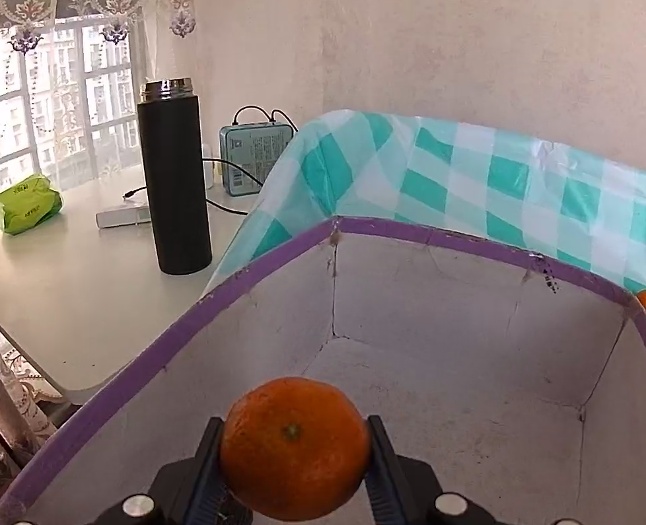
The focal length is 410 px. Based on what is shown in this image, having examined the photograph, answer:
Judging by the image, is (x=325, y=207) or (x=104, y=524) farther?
(x=325, y=207)

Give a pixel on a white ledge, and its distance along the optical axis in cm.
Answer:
(48, 284), 42.6 cm

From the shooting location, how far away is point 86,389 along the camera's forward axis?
27.5 cm

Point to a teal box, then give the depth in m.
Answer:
[256, 159], 0.686 m

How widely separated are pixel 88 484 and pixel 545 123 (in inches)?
39.32

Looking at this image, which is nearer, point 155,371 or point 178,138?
point 155,371

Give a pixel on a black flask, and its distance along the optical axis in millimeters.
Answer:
[174,179], 398 millimeters

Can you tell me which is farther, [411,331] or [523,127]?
[523,127]

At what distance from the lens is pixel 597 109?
2.351ft

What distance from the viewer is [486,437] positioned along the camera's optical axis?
0.859 feet

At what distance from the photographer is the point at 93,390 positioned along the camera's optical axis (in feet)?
0.913

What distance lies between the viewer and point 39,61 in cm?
71.6

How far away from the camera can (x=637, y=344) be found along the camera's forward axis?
0.206 m

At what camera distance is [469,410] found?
28.6 cm

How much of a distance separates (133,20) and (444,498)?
1086 mm

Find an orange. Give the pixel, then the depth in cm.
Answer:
(296, 448), 8.8 cm

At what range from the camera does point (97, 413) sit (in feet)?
0.480

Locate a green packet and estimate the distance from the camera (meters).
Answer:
(28, 203), 0.611 meters

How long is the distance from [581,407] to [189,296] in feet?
1.264

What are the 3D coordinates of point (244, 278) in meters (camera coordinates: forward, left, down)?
(0.243, 0.047, 0.009)

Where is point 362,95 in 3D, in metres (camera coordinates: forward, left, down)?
(0.961, -0.103, -0.422)

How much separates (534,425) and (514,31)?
2.814 feet
